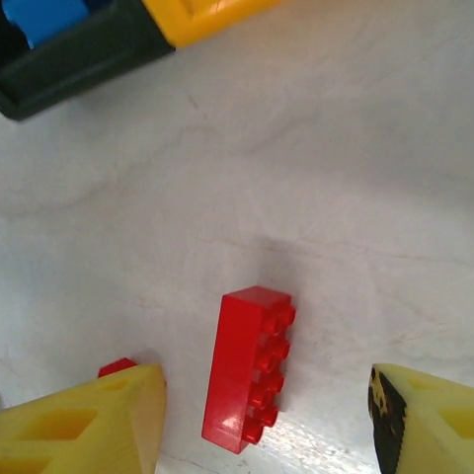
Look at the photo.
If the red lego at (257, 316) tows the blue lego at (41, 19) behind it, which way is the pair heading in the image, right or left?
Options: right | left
right
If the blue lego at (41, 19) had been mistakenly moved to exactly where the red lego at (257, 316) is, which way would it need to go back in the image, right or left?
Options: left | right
left
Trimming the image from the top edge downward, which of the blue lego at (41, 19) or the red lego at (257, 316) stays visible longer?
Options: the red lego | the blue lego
the red lego
